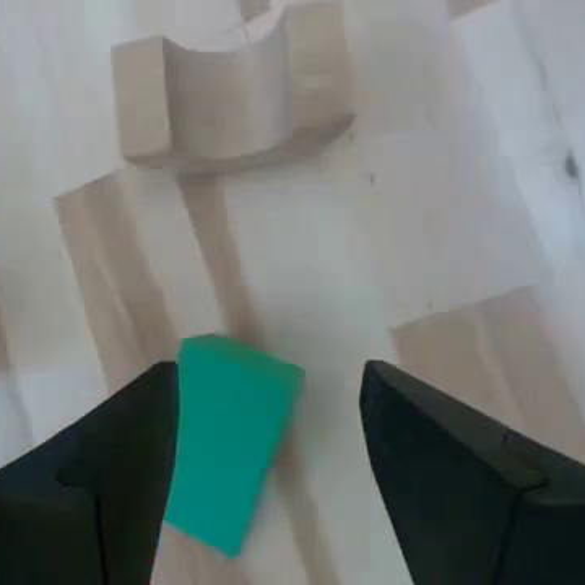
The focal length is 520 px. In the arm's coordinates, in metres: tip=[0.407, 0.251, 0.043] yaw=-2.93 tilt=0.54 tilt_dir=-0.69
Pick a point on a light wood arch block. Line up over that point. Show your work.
Light wood arch block: pixel (231, 90)
Spot straight below the gripper: (296, 371)
Error right in the image ≈ -0.014 m
Error up in the image ≈ 0.071 m
Image right, in the arm's axes = (cos(yaw), sin(yaw)) = (cos(-2.93), sin(-2.93)) = (-0.978, -0.210)
Image up, in the arm's axes = (-sin(yaw), cos(yaw)) = (0.210, -0.978)
Move = error right × image right + error up × image up = -0.014 × (-0.978, -0.210) + 0.071 × (0.210, -0.978) = (0.029, -0.066) m
Goal = tip + move = (0.407, 0.251) + (0.029, -0.066) = (0.436, 0.185) m
Distance to move = √(0.029² + (-0.066)²) = 0.072 m
Lined up already (within 0.02 m)? 0.072 ≥ 0.02, so no
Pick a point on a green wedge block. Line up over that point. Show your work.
Green wedge block: pixel (228, 442)
Spot straight below the gripper: (296, 371)
Error right in the image ≈ -0.017 m
Error up in the image ≈ -0.019 m
Image right, in the arm's axes = (cos(yaw), sin(yaw)) = (cos(-2.93), sin(-2.93)) = (-0.978, -0.210)
Image up, in the arm's axes = (-sin(yaw), cos(yaw)) = (0.210, -0.978)
Move = error right × image right + error up × image up = -0.017 × (-0.978, -0.210) + (-0.019) × (0.210, -0.978) = (0.013, 0.022) m
Goal = tip + move = (0.407, 0.251) + (0.013, 0.022) = (0.420, 0.273) m
Distance to move = √(0.013² + 0.022²) = 0.026 m
Lined up already (within 0.02 m)? 0.026 ≥ 0.02, so no
